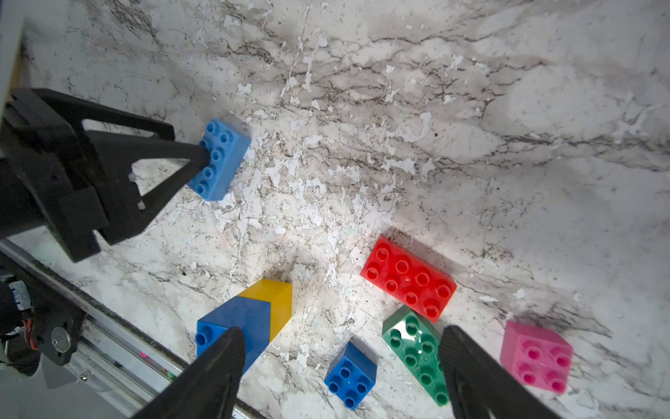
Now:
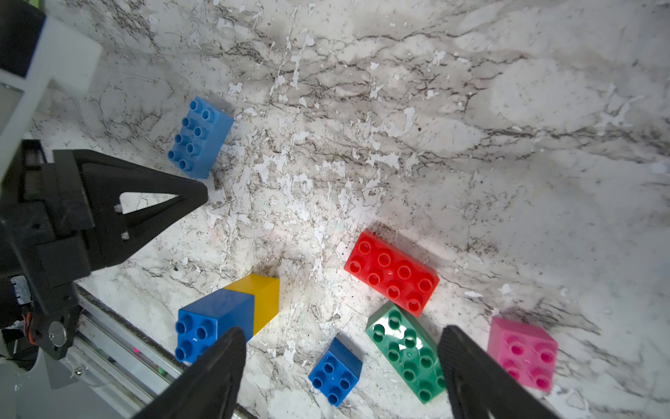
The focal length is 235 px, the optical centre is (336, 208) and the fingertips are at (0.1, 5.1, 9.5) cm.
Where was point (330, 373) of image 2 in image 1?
[347, 378]
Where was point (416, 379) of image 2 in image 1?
[433, 382]
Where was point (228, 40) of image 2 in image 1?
[236, 39]
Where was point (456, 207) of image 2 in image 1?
[472, 213]
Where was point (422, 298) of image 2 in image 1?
[439, 304]
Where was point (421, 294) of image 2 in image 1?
[439, 300]
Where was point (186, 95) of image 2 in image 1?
[191, 96]
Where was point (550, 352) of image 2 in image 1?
[565, 356]
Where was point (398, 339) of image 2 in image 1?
[415, 344]
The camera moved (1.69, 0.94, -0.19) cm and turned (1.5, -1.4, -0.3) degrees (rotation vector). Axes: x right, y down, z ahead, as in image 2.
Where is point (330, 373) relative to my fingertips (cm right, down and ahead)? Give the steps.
Same point in image 1: (347, 378)
Lens distortion: small
With the camera's turn undone = (347, 378) rotated by (-1.5, 1.4, 0.3) degrees = (352, 388)
Disparity in x = 352 - 330 = 22 px
Pixels from centre = 352 - 336 = 16 px
Depth = (focal length * move right - pixels from centre * move ahead) / disparity = (235 * 1.69 - 16 * (-0.19)) / 22 = (397.15 - (-3.04)) / 22 = 400.19 / 22 = 18.2 cm
Right of the camera ~ -0.4 cm
Down from the camera ~ 12.0 cm
From the fingertips = (right, down, depth) - fingertips = (-0.4, 12.0, 18.2) - (0.1, 5.1, 9.5) = (-0.5, 6.9, 8.7) cm
Is that point where the fingertips would close? no
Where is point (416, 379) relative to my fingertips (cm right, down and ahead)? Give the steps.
Same point in image 1: (433, 382)
Lens distortion: small
With the camera's turn undone = (433, 382) rotated by (-1.5, 1.4, 0.3) degrees = (441, 394)
Disparity in x = 441 - 416 = 25 px
Pixels from centre = 441 - 336 = 105 px
Depth = (focal length * move right - pixels from centre * move ahead) / disparity = (235 * 1.69 - 105 * (-0.19)) / 25 = (397.15 - (-19.95)) / 25 = 417.1 / 25 = 16.7 cm
Right of the camera ~ 5.7 cm
Down from the camera ~ 11.4 cm
From the fingertips = (right, down, depth) - fingertips = (5.7, 11.4, 16.7) - (0.1, 5.1, 9.5) = (5.6, 6.3, 7.2) cm
Is that point where the fingertips would close? no
